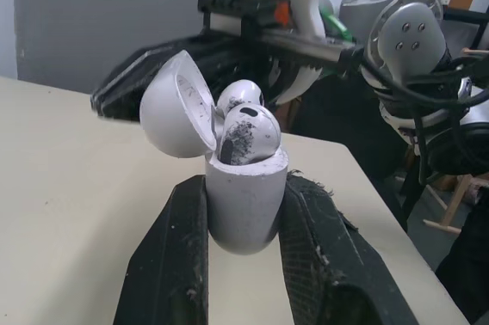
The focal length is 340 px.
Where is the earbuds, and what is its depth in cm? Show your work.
Location: (247, 134)
Endpoints: (246, 164), (256, 104)
Size in the image = √((256 - 246)² + (164 - 104)²) = 61 px
Real size ≈ 1.5 cm
Depth = focal length · real size / size in the image = 340 · 1.5 / 61 = 8.4 cm
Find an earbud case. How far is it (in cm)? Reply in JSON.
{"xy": [244, 205], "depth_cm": 7.9}
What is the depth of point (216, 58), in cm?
14.8
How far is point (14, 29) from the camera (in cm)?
75.8
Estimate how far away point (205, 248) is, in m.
0.068
